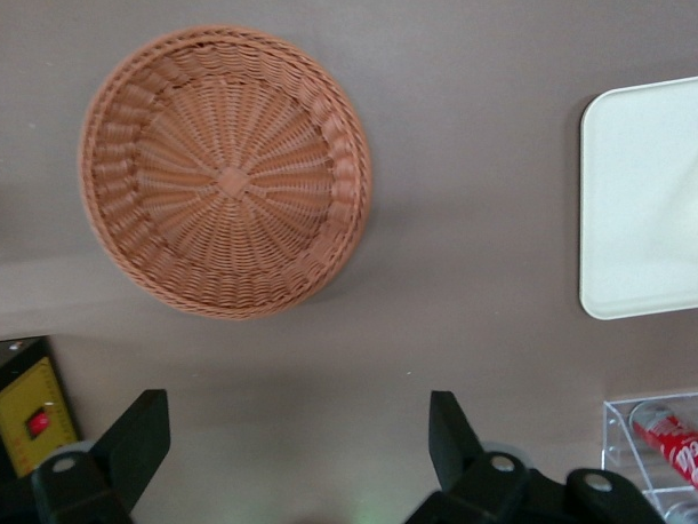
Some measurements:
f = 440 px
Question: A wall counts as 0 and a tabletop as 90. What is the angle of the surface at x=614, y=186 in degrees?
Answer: approx. 90°

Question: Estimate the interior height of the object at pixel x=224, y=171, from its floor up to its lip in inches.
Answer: approx. 2 inches

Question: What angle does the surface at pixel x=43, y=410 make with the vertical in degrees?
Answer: approx. 0°

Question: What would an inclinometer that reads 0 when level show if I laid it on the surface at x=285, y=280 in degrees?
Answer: approx. 53°

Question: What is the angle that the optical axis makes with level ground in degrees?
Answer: approx. 73°

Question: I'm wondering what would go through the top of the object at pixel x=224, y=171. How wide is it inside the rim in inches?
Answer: approx. 11 inches

